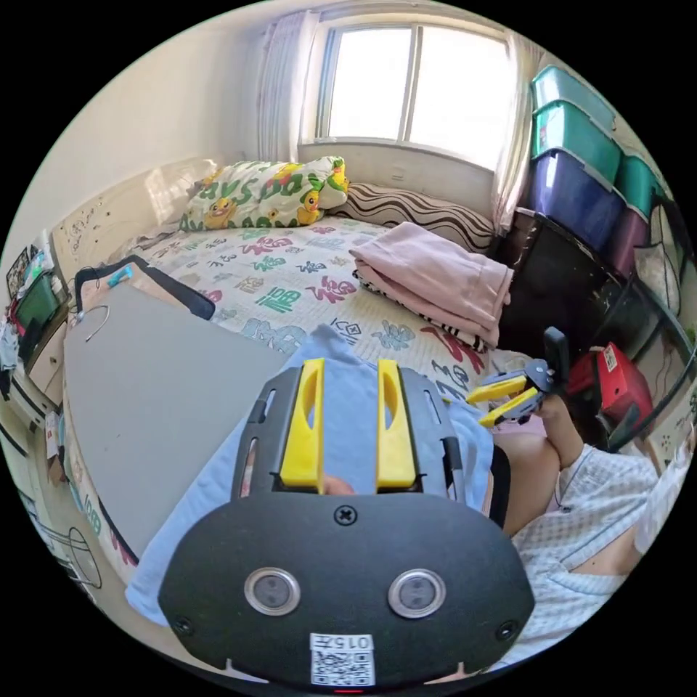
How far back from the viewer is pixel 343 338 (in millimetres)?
453

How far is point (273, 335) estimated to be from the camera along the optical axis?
0.47 metres

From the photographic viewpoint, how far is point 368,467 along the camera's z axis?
11.52 inches

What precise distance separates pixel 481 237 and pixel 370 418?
1.40 metres

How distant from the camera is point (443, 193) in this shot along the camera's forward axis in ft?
3.98

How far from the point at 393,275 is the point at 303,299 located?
0.27 metres

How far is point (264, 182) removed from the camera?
1.02 metres

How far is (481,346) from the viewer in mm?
516

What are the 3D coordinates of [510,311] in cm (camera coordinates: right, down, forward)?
(89.4, -25.2, 92.8)

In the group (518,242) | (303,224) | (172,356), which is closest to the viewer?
(172,356)

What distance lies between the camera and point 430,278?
52.6 centimetres

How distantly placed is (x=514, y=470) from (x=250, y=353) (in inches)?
26.28

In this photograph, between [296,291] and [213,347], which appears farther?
[296,291]

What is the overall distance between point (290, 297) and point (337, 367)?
0.989ft

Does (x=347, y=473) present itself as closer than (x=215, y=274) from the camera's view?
Yes

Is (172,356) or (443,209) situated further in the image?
(443,209)

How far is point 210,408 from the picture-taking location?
32.5 cm

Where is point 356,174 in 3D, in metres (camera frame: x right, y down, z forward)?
(0.049, -1.616, 1.393)

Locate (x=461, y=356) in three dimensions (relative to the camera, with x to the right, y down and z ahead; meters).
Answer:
(0.291, 0.002, 0.494)

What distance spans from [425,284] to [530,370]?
1.144ft

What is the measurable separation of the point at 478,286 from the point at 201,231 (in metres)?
1.73

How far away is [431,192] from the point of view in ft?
4.11

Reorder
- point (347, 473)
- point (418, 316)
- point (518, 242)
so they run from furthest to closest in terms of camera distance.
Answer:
point (518, 242) → point (418, 316) → point (347, 473)
